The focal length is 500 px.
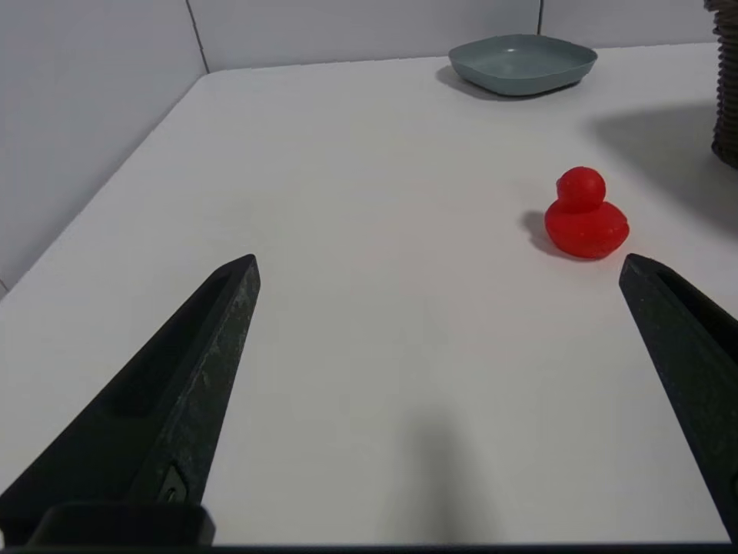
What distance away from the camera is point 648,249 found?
29.6 cm

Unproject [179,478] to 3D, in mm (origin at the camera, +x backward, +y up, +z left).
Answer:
(-77, -31, 29)

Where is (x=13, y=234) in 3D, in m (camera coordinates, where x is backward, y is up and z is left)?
(-0.341, 0.029, 0.237)

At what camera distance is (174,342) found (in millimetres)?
91

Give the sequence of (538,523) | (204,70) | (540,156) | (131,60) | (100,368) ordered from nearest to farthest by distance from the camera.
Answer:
(538,523) → (100,368) → (540,156) → (131,60) → (204,70)

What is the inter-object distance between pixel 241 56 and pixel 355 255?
0.426m

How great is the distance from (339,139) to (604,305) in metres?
0.264

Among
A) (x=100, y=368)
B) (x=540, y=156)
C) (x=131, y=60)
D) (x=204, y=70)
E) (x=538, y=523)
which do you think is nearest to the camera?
(x=538, y=523)

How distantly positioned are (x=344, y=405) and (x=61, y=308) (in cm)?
18.9

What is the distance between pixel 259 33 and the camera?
0.600m

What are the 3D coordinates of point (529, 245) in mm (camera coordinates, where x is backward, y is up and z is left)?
(-306, 19, -101)

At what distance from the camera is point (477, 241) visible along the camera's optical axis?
313 mm

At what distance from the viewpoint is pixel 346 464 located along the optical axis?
213 millimetres

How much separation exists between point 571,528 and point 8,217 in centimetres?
37.4

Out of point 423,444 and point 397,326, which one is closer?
point 423,444

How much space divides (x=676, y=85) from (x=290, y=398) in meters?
0.468

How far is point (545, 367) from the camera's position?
0.239m

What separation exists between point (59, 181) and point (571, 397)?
38.3 centimetres

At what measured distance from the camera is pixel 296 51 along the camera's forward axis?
24.08 inches

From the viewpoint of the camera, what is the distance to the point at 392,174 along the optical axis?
1.253ft

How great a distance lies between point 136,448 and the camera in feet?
0.228

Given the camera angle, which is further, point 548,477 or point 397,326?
point 397,326

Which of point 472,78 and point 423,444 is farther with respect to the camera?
point 472,78
